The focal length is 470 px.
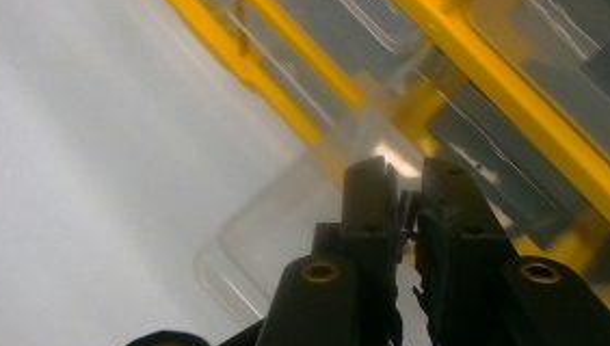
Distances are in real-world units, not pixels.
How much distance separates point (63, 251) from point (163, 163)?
8.7cm

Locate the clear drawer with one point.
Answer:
(264,232)

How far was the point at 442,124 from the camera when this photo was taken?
0.812ft

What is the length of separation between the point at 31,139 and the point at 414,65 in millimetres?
299

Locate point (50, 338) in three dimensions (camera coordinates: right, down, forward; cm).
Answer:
(-16.1, 10.6, 31.7)

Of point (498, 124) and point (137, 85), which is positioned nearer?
point (498, 124)

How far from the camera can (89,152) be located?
13.92 inches

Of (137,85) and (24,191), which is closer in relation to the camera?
(24,191)

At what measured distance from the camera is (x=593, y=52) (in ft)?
0.409

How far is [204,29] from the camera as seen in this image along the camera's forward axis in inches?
14.25

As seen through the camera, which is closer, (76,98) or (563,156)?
(563,156)

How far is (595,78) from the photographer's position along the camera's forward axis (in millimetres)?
129

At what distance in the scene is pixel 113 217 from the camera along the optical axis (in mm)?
342

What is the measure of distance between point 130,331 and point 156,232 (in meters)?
0.067

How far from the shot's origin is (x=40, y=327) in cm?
31.9

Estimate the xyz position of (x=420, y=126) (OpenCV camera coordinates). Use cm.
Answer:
(6.3, -2.5, 24.8)

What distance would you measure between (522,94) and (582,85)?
18mm

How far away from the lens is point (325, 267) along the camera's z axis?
0.244ft
